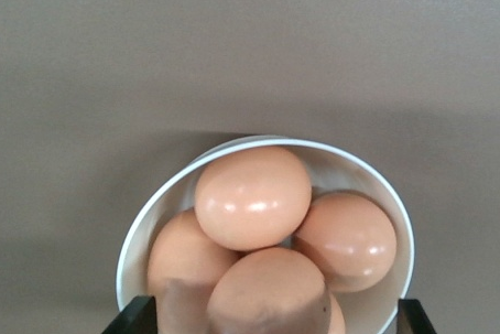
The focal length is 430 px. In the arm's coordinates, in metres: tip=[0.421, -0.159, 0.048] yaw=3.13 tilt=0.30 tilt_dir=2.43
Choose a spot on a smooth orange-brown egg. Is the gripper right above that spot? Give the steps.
Smooth orange-brown egg: pixel (346, 234)
Going straight down, the gripper lands at: (280, 309)
Offset right in the picture ≈ 0.028 m
Offset up in the picture ≈ 0.026 m
Picture right, in the arm's axes = (cos(yaw), sin(yaw)) = (cos(3.13), sin(3.13)) = (-1.000, 0.012)
Picture up, in the arm's axes = (-sin(yaw), cos(yaw)) = (-0.012, -1.000)
Move = offset right × picture right + offset up × picture up = 0.028 × (-1.000, 0.012) + 0.026 × (-0.012, -1.000) = (-0.028, -0.026) m
Goal = tip + move = (0.421, -0.159) + (-0.028, -0.026) = (0.393, -0.185) m
Distance to move = √((-0.028)² + (-0.026)²) = 0.038 m
Lined up (within 0.02 m)? 0.038 ≥ 0.02, so no
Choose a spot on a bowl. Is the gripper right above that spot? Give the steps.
Bowl: pixel (334, 169)
Going straight down, the gripper lands at: (280, 309)
Offset right in the picture ≈ 0.030 m
Offset up in the picture ≈ 0.043 m
Picture right, in the arm's axes = (cos(yaw), sin(yaw)) = (cos(3.13), sin(3.13)) = (-1.000, 0.012)
Picture up, in the arm's axes = (-sin(yaw), cos(yaw)) = (-0.012, -1.000)
Move = offset right × picture right + offset up × picture up = 0.030 × (-1.000, 0.012) + 0.043 × (-0.012, -1.000) = (-0.031, -0.043) m
Goal = tip + move = (0.421, -0.159) + (-0.031, -0.043) = (0.390, -0.202) m
Distance to move = √((-0.031)² + (-0.043)²) = 0.053 m
Lined up (within 0.02 m)? 0.053 ≥ 0.02, so no
